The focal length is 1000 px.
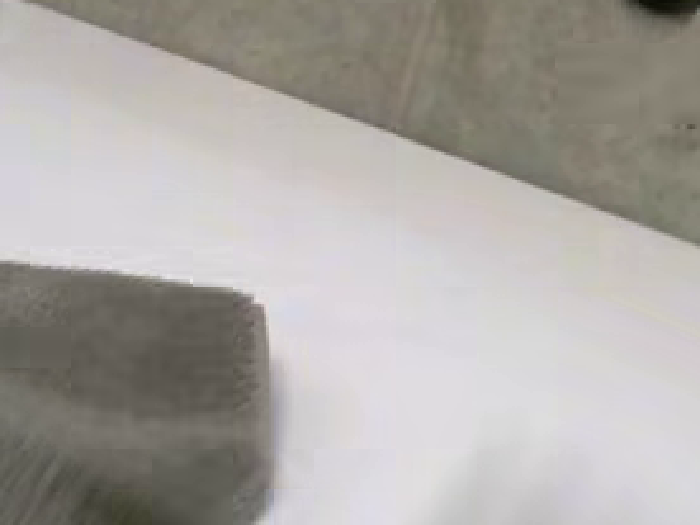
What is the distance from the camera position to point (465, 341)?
1.738 ft

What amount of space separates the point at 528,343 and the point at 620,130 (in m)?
0.227

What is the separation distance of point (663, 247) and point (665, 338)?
127mm

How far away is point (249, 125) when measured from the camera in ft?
2.389

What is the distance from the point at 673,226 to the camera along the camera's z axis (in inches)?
27.25

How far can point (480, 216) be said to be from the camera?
2.174ft

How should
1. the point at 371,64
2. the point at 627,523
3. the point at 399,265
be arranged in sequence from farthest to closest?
1. the point at 371,64
2. the point at 399,265
3. the point at 627,523

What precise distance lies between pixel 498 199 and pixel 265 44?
24.3cm

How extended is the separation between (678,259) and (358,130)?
0.837ft

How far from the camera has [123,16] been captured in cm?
85.9

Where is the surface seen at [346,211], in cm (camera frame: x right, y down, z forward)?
(-0.2, -3.2, 63.4)

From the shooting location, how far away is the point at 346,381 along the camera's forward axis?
0.485 m

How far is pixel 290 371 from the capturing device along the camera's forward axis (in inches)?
19.07

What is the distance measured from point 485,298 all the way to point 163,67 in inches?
14.77

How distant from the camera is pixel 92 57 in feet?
2.640

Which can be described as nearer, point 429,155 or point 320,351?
point 320,351

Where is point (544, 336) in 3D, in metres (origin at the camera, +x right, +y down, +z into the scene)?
(0.106, 0.040, 0.545)

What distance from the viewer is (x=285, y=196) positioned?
2.094 feet

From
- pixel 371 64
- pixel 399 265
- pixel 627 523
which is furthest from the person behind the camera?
pixel 371 64

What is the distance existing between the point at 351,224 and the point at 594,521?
0.262 meters

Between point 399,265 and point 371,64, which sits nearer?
point 399,265

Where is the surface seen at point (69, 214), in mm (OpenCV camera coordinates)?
(-160, -28, 579)

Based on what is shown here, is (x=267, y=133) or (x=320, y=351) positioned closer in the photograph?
(x=320, y=351)
